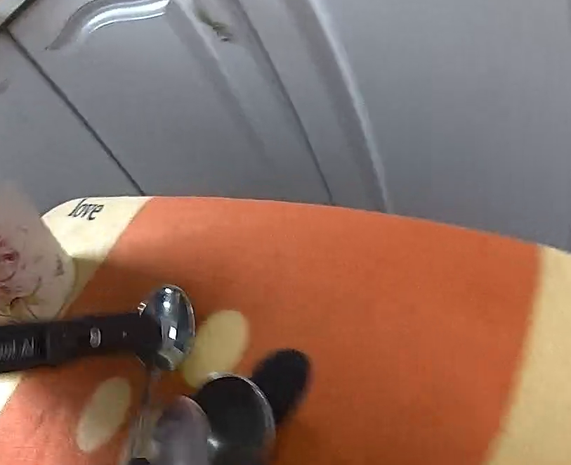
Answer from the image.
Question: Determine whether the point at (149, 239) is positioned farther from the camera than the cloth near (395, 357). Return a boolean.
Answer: True

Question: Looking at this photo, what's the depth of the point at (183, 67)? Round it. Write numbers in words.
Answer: Fifty-seven centimetres

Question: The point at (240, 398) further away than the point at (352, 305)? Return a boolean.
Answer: False

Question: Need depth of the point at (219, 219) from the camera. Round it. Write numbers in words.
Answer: Twenty-seven centimetres

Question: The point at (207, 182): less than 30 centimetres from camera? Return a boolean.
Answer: False

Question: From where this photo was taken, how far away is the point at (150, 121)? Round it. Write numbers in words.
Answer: Seventy centimetres

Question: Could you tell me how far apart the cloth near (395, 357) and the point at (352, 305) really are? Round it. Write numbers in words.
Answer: Three centimetres

